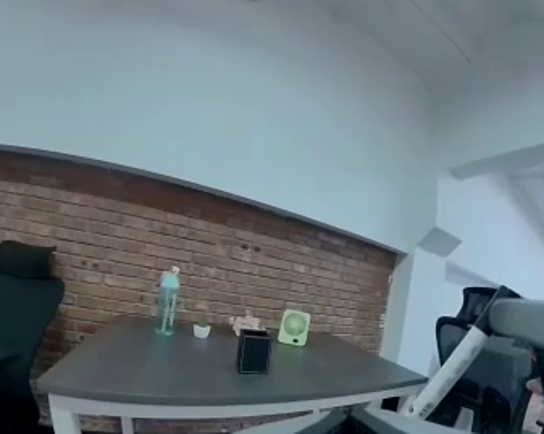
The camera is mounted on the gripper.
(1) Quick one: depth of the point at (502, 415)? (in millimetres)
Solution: 431 millimetres, roughly.
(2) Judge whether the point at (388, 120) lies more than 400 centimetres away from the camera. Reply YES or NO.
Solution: NO
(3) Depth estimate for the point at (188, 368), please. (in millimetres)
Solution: 633 millimetres or so.
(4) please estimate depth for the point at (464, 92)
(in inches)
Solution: That's 68.2 inches.
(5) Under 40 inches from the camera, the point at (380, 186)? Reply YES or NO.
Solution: NO
